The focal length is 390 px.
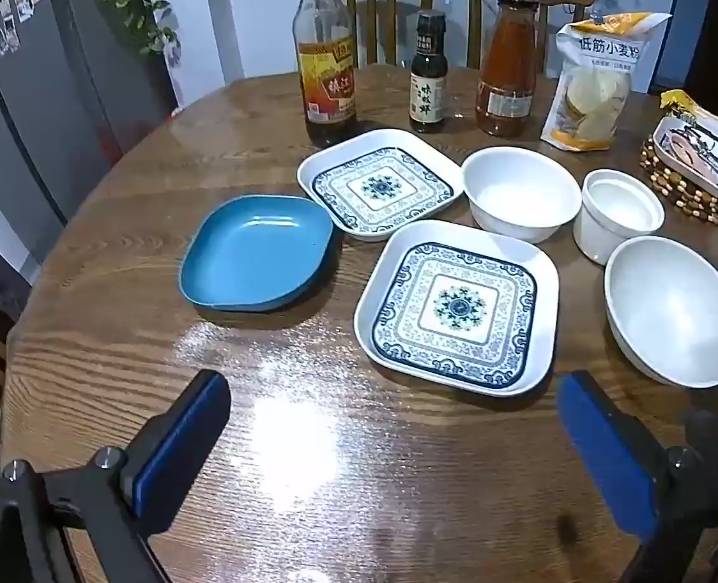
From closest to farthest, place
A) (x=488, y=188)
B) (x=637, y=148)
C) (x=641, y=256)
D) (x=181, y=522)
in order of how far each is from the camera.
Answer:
1. (x=181, y=522)
2. (x=641, y=256)
3. (x=488, y=188)
4. (x=637, y=148)

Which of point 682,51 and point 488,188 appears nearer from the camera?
point 488,188

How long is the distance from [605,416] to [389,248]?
25.6 centimetres

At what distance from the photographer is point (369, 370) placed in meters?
0.28

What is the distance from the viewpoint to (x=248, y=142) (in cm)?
47.9

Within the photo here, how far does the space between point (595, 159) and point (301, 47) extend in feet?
1.26

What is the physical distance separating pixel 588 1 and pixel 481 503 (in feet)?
4.48

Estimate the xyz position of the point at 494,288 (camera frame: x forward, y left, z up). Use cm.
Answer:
(31.1, -11.2, 0.2)

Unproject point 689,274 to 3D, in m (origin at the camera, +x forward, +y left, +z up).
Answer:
(0.256, -0.291, 0.009)

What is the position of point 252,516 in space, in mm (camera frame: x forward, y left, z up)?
(223, 74, -150)

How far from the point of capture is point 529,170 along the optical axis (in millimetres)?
356

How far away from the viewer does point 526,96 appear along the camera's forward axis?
397 millimetres

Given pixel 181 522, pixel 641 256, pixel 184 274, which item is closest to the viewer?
pixel 181 522

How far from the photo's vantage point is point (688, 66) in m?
2.07

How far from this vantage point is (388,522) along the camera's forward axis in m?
0.22

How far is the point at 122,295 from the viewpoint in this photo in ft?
1.12

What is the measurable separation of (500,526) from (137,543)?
227 millimetres

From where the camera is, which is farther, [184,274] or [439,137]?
[439,137]

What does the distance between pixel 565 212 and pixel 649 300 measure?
113 millimetres

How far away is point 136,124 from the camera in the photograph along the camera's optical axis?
113.0 centimetres

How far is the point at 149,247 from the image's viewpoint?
0.38m

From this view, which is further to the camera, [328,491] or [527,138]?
[527,138]

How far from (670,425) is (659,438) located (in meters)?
0.02
